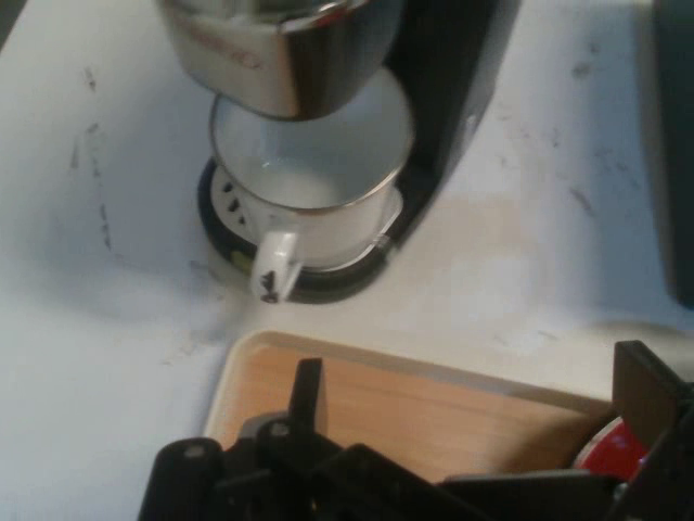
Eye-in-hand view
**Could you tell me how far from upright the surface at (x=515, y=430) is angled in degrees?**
89

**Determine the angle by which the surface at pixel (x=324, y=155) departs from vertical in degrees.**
21

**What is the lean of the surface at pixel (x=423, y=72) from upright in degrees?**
9

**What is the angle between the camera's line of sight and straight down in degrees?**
21

